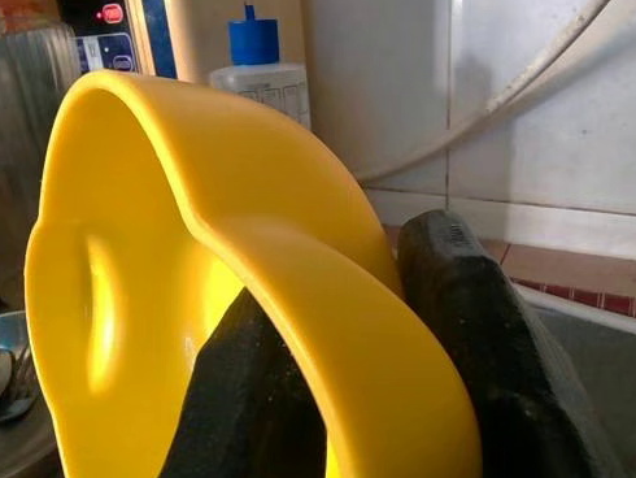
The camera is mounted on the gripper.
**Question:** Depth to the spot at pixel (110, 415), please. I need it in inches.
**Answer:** approximately 6.2 in

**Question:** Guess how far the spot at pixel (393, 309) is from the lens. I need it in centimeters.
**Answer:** approximately 6.1 cm

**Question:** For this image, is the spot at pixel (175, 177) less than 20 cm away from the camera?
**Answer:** yes

